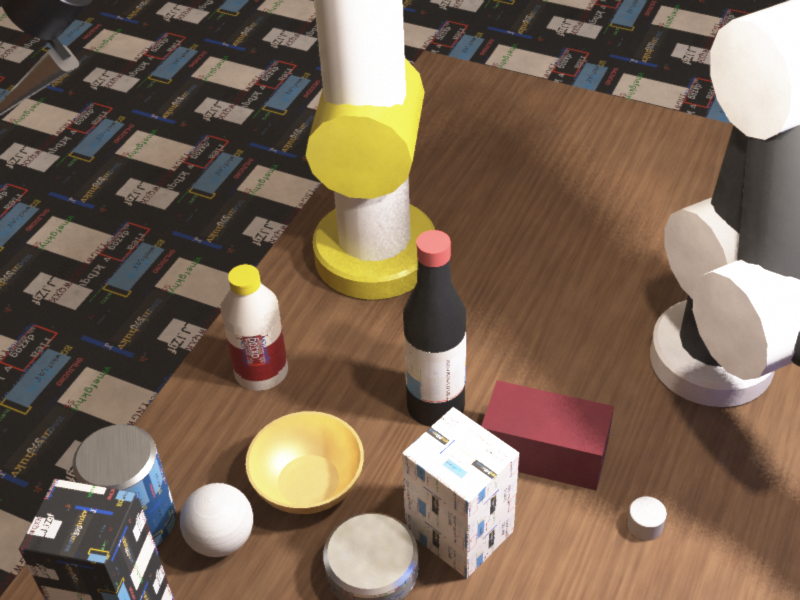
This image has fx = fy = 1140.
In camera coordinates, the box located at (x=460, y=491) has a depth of 95.6 centimetres.
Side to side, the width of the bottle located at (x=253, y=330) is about 5.6 centimetres.
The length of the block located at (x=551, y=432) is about 11.8 centimetres.
